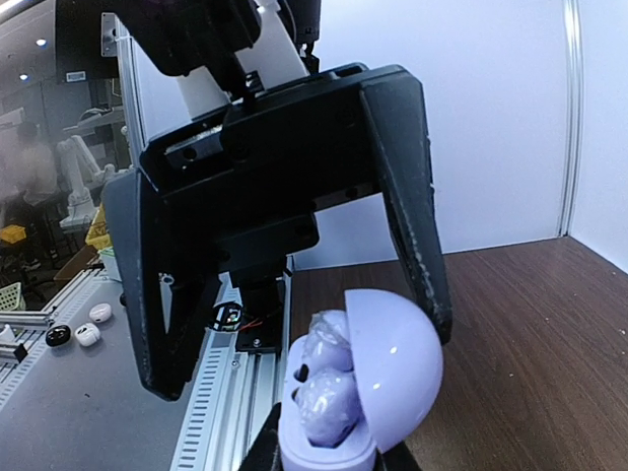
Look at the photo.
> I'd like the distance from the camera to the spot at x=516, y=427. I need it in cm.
~29.7 cm
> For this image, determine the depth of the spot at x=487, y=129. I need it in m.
~0.669 m
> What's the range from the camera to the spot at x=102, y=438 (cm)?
~32.3 cm
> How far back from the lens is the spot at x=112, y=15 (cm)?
~62.2 cm
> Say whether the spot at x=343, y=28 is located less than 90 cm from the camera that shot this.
Yes
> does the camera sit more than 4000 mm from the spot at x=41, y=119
No
